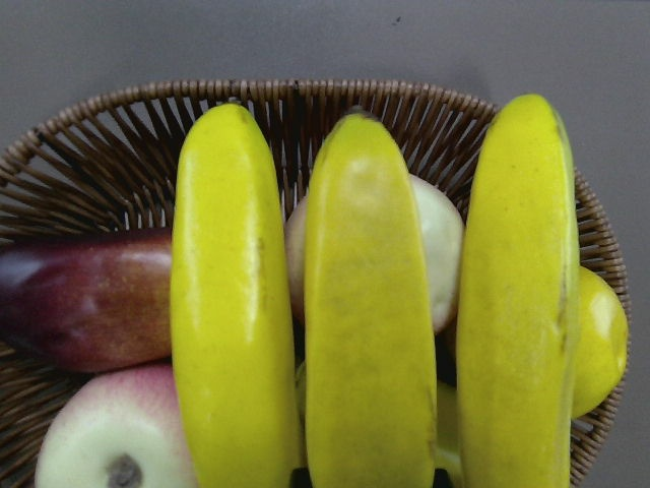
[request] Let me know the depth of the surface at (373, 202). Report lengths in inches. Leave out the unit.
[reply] 5
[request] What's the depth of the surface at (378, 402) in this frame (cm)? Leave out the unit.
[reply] 13
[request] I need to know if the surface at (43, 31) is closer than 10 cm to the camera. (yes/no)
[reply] No
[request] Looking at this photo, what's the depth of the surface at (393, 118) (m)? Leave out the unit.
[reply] 0.22
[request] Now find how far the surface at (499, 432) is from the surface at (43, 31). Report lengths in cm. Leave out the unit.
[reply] 27
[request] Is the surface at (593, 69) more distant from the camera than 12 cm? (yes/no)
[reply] Yes
